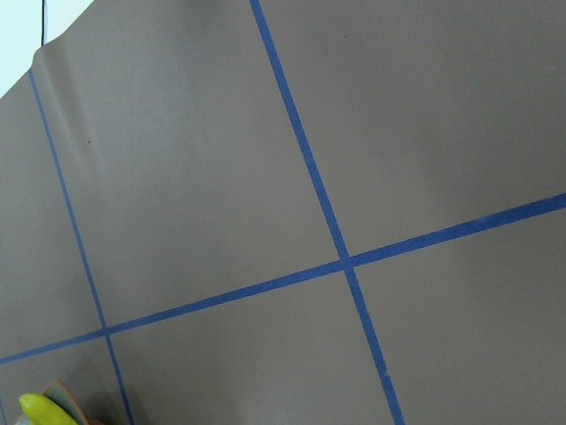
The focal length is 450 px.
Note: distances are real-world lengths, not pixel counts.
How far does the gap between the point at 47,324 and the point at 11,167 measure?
0.846 ft

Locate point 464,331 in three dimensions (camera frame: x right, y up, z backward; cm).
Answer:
(14.4, -9.4, -35.8)

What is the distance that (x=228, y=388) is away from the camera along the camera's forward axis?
20.30 inches

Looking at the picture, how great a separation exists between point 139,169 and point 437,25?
37.7 cm

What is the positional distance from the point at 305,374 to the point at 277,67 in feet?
0.988

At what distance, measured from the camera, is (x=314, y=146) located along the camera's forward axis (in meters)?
0.417

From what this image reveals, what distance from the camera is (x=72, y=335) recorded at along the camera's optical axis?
693 mm

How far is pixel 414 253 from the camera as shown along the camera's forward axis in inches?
14.75

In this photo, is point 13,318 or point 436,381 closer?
point 436,381

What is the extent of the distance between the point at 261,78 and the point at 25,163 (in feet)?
1.545

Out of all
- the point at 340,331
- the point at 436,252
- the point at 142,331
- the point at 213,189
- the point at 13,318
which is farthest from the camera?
the point at 13,318

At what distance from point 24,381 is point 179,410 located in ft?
1.304

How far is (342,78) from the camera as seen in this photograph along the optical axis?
0.394m

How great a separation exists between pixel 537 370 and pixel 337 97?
268 mm

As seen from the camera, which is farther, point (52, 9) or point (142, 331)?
point (52, 9)

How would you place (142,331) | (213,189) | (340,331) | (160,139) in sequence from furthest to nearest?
(142,331) > (160,139) > (213,189) > (340,331)

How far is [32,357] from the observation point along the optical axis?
770mm

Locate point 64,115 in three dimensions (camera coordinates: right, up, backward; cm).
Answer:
(-30.5, 13.5, -63.8)

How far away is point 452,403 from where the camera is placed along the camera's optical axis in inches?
14.58

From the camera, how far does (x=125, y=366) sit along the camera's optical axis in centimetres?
62.4

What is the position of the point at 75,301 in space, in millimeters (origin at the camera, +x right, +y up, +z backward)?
(-307, -131, -676)

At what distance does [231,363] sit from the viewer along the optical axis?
50.8 cm
